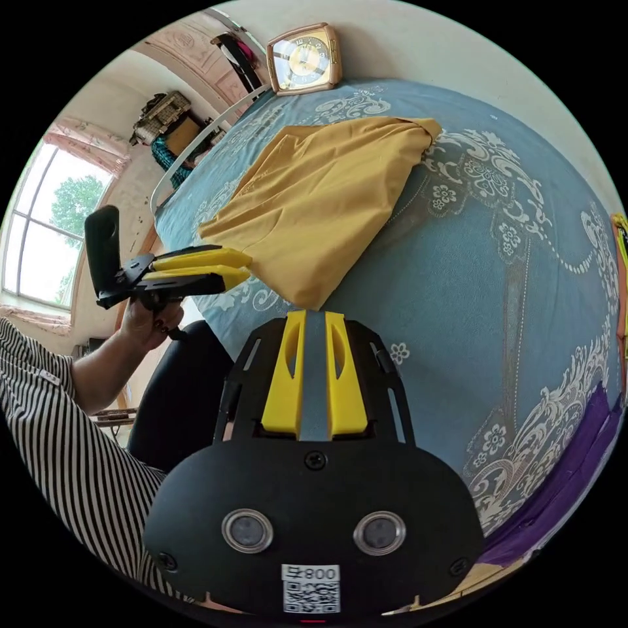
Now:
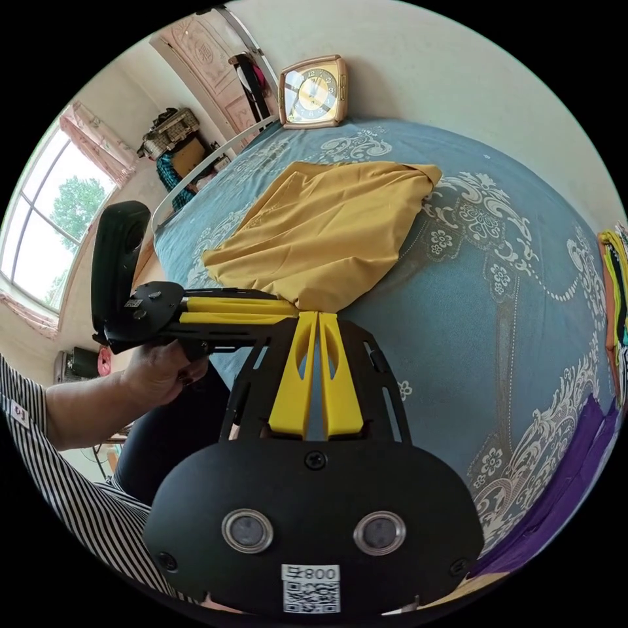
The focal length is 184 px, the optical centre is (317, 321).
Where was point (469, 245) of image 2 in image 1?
[475, 201]
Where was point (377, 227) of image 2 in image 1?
[368, 180]
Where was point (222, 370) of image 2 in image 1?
[221, 336]
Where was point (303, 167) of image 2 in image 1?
[295, 130]
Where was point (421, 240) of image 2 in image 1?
[422, 195]
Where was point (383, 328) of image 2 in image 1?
[378, 286]
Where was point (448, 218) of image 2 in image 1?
[451, 173]
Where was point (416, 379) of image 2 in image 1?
[414, 341]
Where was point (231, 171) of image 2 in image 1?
[225, 144]
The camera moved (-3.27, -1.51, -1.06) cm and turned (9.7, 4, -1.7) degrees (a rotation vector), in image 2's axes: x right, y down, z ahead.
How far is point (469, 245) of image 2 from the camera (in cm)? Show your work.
Same point in image 1: (475, 201)
Lens distortion: too large to triangulate
Depth ≈ 28.4 cm
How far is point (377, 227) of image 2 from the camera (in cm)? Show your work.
Same point in image 1: (368, 180)
Lens distortion: too large to triangulate
Depth ≈ 29.2 cm
